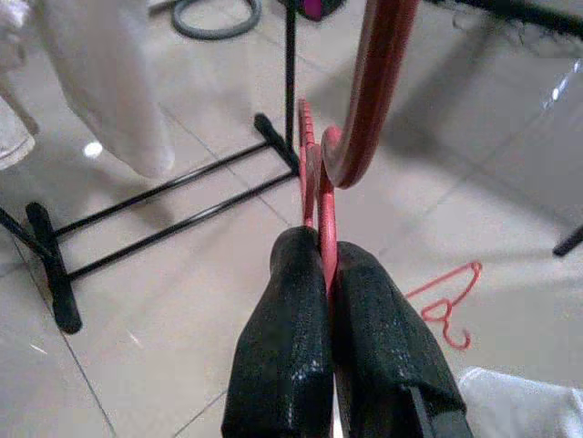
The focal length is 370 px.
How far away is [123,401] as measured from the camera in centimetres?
71.1

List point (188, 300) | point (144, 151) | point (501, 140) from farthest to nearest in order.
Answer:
point (501, 140) → point (188, 300) → point (144, 151)

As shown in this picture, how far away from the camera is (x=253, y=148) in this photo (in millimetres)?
1038

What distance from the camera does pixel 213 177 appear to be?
39.06 inches

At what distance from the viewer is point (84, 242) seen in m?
0.890

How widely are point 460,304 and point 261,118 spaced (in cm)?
71.3

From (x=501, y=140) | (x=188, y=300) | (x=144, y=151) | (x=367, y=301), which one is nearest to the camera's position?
(x=367, y=301)

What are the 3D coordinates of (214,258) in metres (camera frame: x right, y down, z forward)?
(-0.187, 0.094, 0.862)

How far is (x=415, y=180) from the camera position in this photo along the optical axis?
98.7 centimetres

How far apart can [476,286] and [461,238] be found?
0.121 meters

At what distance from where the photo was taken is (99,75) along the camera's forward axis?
0.570 m

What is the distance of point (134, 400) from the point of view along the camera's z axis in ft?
2.334

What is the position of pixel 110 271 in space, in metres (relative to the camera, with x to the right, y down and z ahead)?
(-0.425, 0.123, 0.851)

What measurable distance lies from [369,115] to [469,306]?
85.6 centimetres

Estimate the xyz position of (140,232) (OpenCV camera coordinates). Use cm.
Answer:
(-37.6, 3.4, 90.0)

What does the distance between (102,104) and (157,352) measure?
489 mm

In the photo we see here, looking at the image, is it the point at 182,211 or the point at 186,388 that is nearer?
the point at 186,388

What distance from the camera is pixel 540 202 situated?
0.943 metres

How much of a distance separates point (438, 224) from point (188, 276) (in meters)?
0.612

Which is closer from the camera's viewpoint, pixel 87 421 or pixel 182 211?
pixel 87 421

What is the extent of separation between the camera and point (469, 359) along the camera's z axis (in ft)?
2.432

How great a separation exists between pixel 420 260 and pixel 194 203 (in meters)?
0.571

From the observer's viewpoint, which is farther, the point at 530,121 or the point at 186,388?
the point at 530,121
